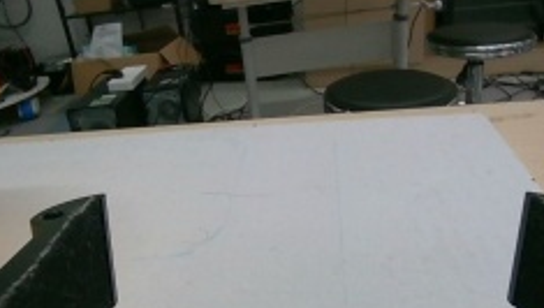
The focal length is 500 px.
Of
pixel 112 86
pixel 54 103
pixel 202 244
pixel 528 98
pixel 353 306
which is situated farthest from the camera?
pixel 54 103

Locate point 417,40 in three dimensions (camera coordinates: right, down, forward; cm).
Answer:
(69.3, -53.4, 247.7)

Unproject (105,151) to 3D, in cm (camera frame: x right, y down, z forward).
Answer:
(-14.8, -0.1, 44.3)

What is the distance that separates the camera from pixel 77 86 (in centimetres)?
264.8

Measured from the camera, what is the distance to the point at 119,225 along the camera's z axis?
0.322 m

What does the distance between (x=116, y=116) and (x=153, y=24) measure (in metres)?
1.718

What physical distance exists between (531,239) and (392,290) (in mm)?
156

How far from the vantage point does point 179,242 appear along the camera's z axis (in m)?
0.298

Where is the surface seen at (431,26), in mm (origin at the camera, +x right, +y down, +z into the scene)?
(755, -597, 2471)

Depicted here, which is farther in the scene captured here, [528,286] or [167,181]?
[167,181]

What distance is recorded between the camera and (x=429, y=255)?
0.266 m

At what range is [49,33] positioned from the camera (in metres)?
3.291

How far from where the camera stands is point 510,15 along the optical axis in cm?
259.4

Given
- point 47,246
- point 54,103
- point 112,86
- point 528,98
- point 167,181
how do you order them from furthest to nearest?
point 54,103 > point 528,98 > point 112,86 > point 167,181 > point 47,246

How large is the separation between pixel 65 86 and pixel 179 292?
122.16 inches

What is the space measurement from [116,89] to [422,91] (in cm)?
104.6

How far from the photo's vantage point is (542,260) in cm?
9.1

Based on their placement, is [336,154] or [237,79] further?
[237,79]

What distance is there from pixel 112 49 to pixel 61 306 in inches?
108.79

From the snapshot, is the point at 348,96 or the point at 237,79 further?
the point at 237,79

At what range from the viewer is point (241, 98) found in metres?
2.639

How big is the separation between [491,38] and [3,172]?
1.531m

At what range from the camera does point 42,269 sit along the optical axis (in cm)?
7.2
